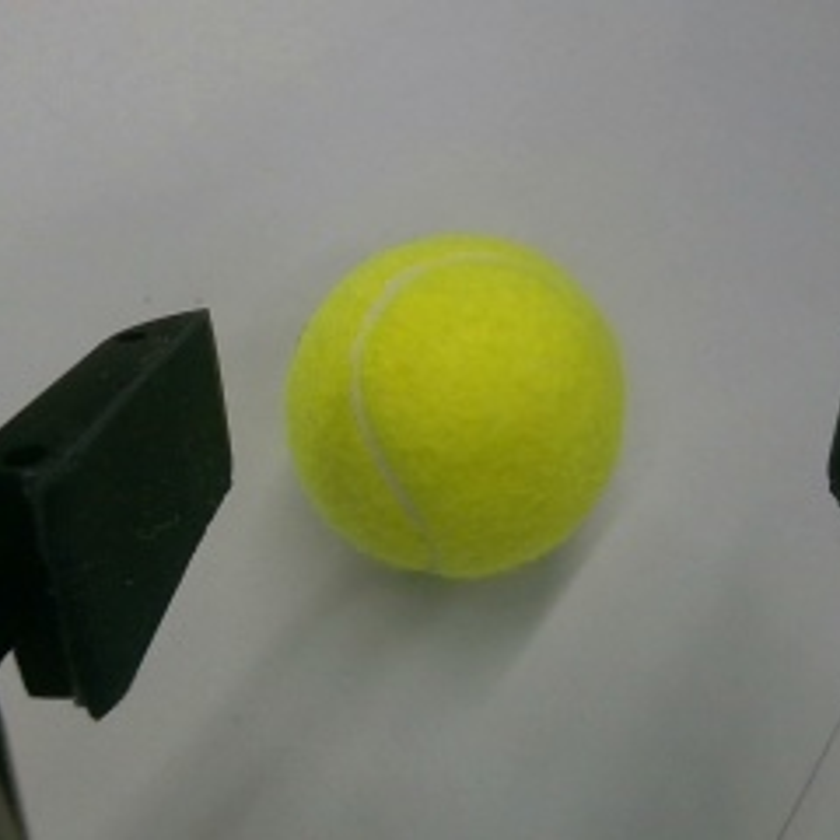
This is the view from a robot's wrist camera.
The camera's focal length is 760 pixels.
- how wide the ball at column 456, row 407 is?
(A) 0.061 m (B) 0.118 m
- (A) 0.061 m
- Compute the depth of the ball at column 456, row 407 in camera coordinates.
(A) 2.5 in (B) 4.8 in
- (B) 4.8 in
